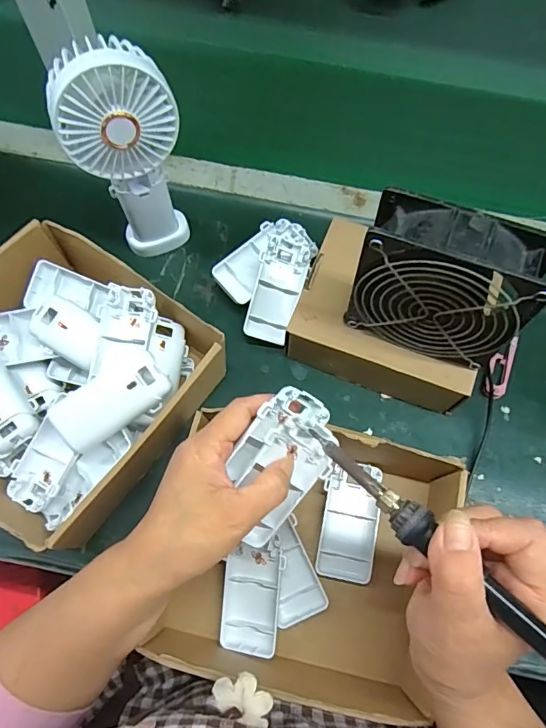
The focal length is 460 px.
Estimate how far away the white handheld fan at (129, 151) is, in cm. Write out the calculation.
Edge pixels: (73, 41), (178, 248)
Real span ≈ 19.6 cm
Apparent span = sqrt((178 - 73)^2 + (248 - 41)^2) = 232 px
Depth = focal length * real span / apparent span = 460 * 19.6 / 232 = 38.9 cm
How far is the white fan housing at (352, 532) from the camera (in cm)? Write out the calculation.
Edge pixels: (345, 473), (332, 579)
Real span ≈ 9.1 cm
Apparent span = sqrt((345 - 332)^2 + (579 - 473)^2) = 107 px
Depth = focal length * real span / apparent span = 460 * 9.1 / 107 = 39.1 cm
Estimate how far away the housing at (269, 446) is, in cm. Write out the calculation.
Edge pixels: (329, 412), (242, 541)
Real span ≈ 10.4 cm
Apparent span = sqrt((329 - 242)^2 + (541 - 412)^2) = 156 px
Depth = focal length * real span / apparent span = 460 * 10.4 / 156 = 30.7 cm
